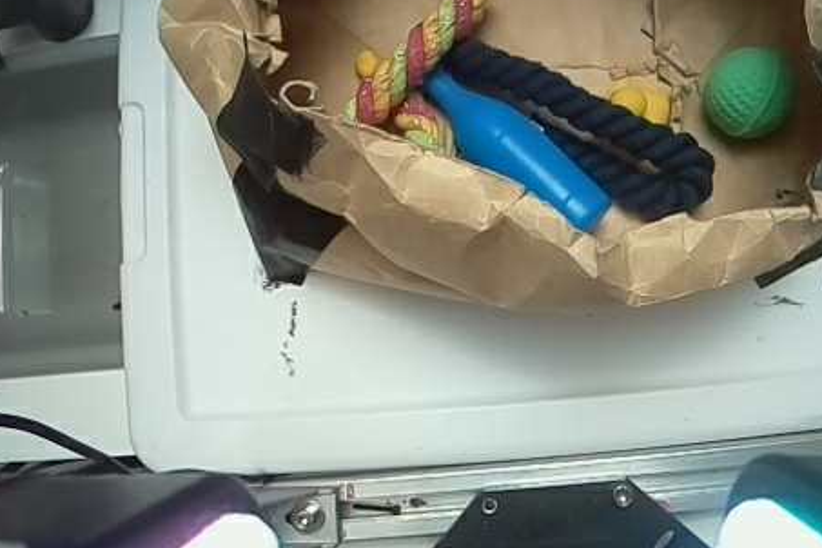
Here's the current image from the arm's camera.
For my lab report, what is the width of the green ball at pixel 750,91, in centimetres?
Around 3.9 centimetres

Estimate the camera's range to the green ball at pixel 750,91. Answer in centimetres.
Around 26.2 centimetres

